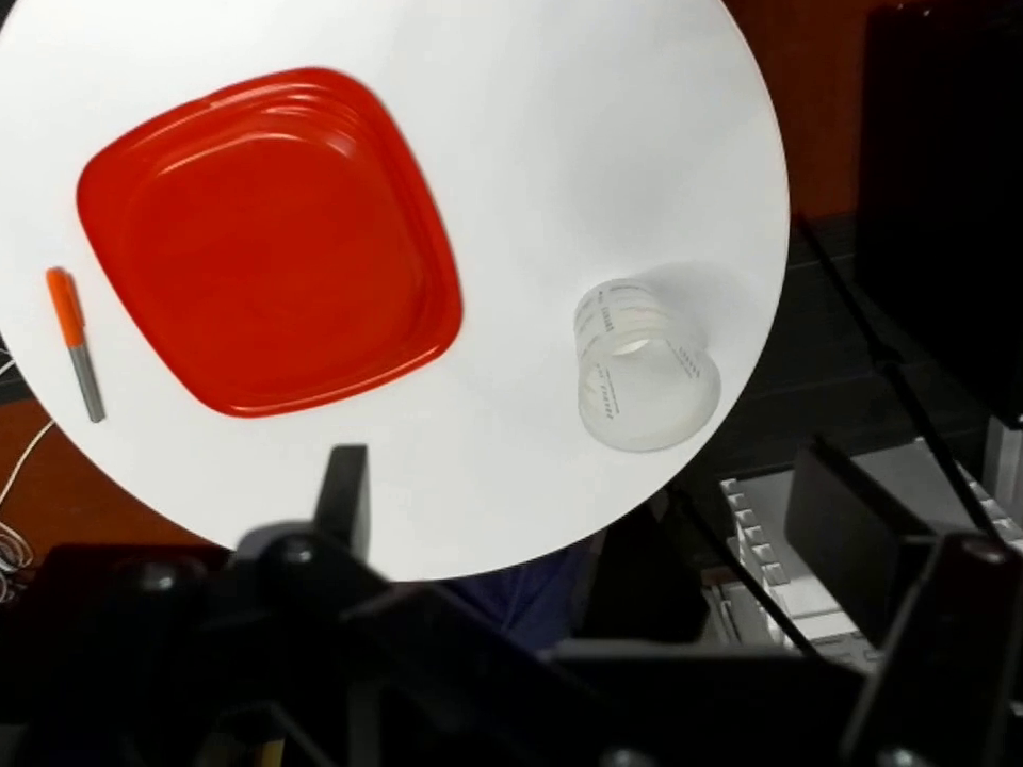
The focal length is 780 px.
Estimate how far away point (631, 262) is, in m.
0.598
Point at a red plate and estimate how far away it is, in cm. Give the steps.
Pixel: (275, 246)
Edge pixels: (201, 98), (349, 396)
Apparent size = √((349 - 201)² + (396 - 98)²) = 333 px
Physical size ≈ 25.2 cm
Depth = focal length · physical size / apparent size = 780 · 25.2 / 333 = 59.0 cm
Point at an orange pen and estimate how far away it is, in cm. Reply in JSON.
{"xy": [75, 344], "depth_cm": 63.5}
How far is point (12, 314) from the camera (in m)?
0.632
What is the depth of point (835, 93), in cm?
126.8
